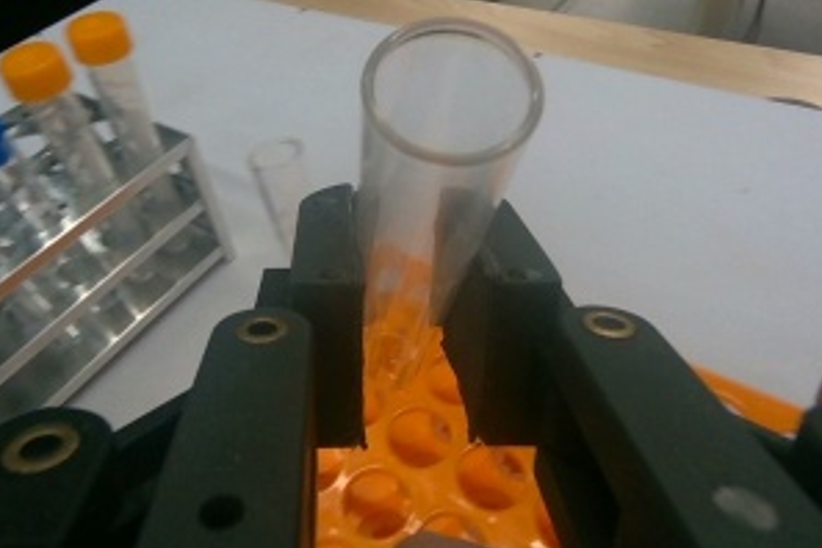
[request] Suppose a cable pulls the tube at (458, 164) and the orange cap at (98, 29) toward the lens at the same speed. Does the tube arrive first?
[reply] yes
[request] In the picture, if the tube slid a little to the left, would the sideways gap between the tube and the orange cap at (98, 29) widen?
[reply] no
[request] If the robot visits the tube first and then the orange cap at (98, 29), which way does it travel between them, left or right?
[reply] left
